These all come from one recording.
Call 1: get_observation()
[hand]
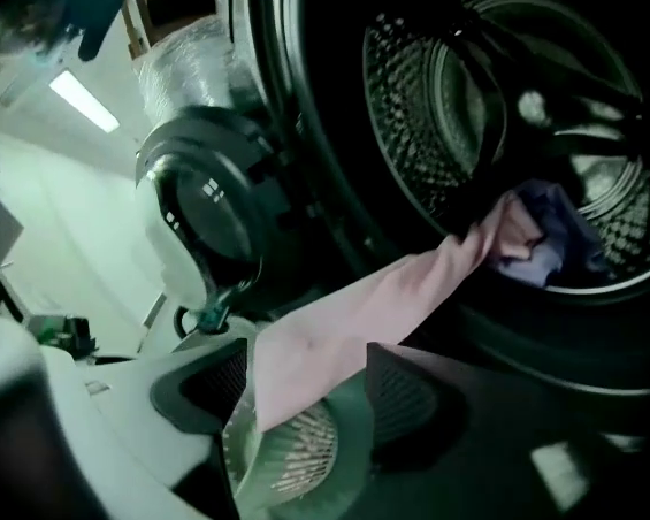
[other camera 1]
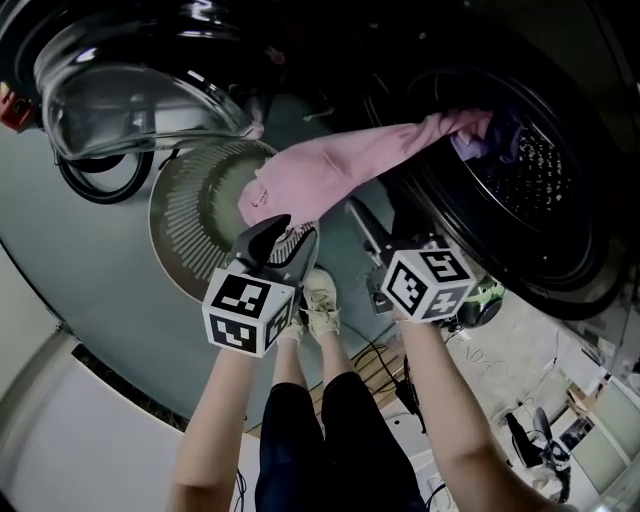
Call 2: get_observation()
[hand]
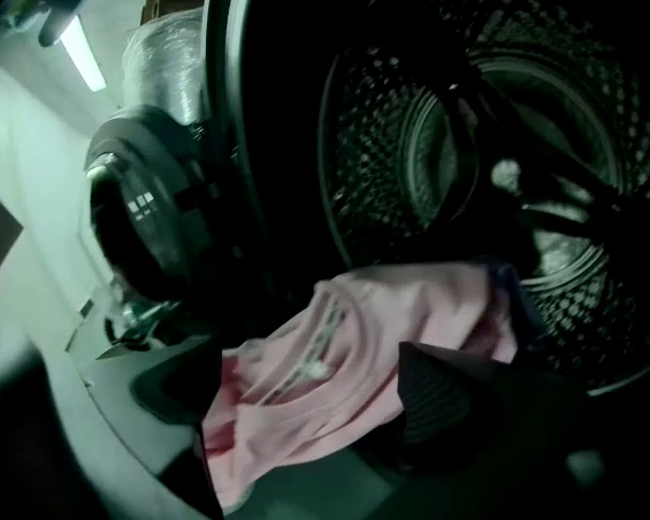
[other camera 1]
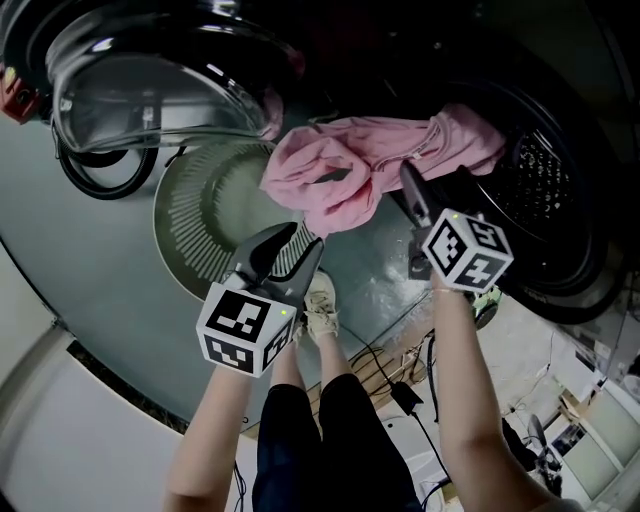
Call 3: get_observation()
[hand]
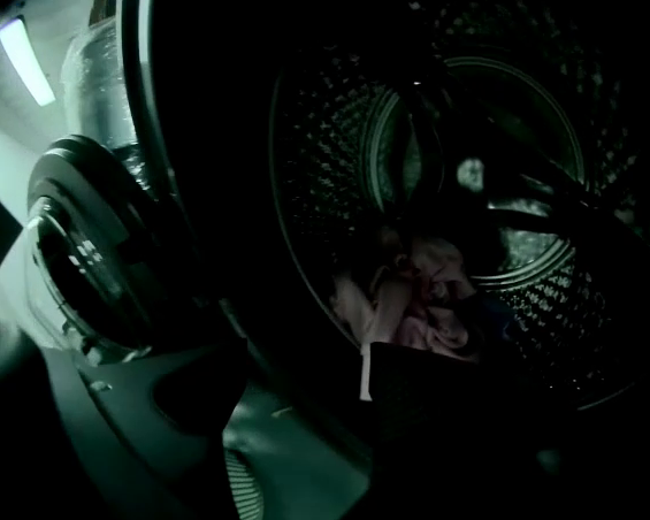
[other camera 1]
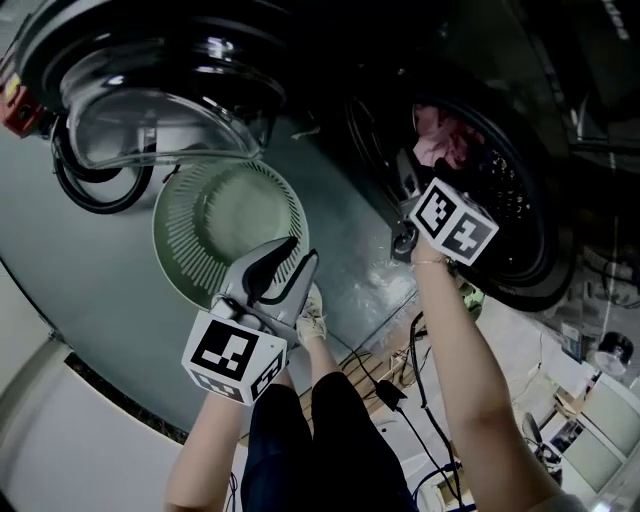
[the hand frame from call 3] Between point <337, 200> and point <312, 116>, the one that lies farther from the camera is point <337, 200>.
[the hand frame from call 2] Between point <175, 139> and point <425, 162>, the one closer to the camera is point <175, 139>.
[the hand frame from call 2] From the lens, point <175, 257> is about 19.2 centimetres away.
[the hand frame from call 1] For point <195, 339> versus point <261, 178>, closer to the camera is point <261, 178>.
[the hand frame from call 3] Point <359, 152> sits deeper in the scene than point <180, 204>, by 29.3 centimetres.
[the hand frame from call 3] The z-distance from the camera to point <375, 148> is 39.8 centimetres.
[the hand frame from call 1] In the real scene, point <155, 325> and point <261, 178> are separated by 195.2 centimetres, point to point.
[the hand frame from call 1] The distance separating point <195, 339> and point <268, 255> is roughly 26.6 centimetres.
